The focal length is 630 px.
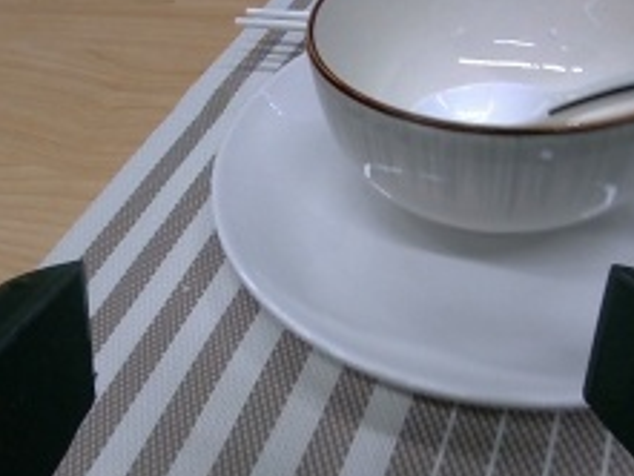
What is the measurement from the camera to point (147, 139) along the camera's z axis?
285mm

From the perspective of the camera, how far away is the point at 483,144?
0.497 ft

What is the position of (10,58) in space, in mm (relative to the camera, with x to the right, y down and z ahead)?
(-181, -105, 360)

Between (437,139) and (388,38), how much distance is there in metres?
0.085

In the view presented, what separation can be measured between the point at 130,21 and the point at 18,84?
0.077 meters

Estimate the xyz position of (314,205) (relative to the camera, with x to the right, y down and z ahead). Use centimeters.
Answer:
(-0.1, -1.2, 23.3)

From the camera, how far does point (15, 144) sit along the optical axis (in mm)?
298

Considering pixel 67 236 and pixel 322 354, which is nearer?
pixel 322 354

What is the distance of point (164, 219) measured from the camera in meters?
0.245

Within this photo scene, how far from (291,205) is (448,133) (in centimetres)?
9.0

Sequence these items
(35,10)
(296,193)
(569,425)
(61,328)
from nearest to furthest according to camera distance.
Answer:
(61,328) → (569,425) → (296,193) → (35,10)

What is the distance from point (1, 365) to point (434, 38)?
202 mm

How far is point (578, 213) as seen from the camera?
173mm

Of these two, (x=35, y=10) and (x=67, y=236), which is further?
(x=35, y=10)

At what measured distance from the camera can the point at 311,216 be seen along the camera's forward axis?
0.749 feet

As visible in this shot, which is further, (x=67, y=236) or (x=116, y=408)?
(x=67, y=236)

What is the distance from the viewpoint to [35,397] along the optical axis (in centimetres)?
7.6

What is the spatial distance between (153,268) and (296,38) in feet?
0.525

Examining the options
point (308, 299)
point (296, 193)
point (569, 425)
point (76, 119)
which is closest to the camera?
point (569, 425)

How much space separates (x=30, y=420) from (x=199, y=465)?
10.6 centimetres

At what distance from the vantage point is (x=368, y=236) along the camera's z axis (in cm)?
22.0

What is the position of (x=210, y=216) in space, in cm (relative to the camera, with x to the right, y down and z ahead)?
(-4.2, -0.8, 24.3)

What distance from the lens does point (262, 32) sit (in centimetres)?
33.9
